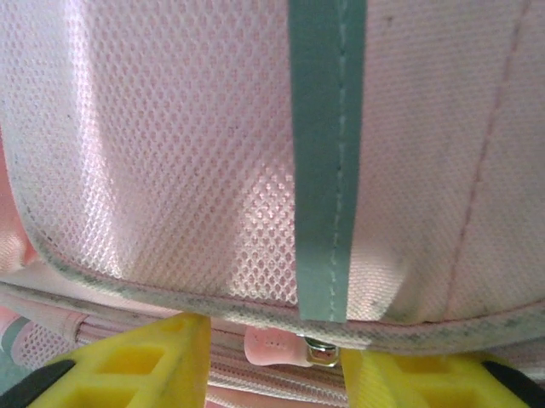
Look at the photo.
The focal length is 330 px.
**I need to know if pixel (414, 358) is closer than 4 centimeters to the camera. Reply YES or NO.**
NO

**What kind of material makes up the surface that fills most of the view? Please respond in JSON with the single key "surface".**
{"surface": "pale pink fabric, partly mesh"}

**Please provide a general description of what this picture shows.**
The picture shows a close view of a pale pink fabric item with a mesh panel, a grey-green strip, stitched trim and a zipper, with two yellow gripper fingers at the lower edge.

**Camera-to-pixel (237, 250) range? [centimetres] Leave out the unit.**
6.7

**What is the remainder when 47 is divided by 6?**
The remainder is 5.

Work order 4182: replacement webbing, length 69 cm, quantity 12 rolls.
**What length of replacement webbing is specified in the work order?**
69 cm

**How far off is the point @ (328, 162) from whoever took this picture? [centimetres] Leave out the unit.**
5.5

